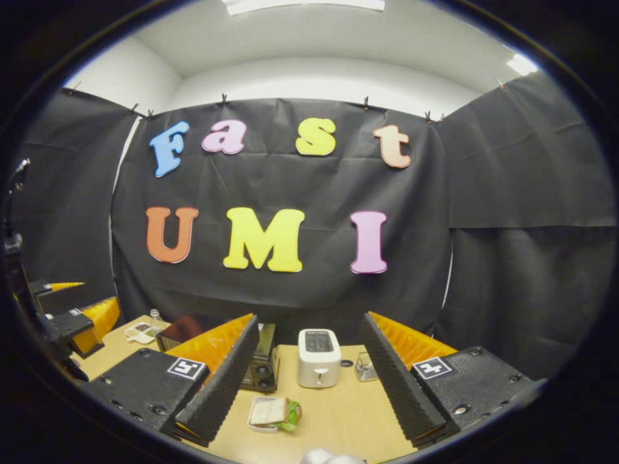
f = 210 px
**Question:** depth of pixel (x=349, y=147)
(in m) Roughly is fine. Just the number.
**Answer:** 0.94

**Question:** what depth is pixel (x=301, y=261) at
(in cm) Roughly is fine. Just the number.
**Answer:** 88

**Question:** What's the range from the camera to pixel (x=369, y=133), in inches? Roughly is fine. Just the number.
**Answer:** 38

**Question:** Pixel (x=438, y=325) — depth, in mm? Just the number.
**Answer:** 834

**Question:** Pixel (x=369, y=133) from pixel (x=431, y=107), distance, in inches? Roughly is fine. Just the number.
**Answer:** 27

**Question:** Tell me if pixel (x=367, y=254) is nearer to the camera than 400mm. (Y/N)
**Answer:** N

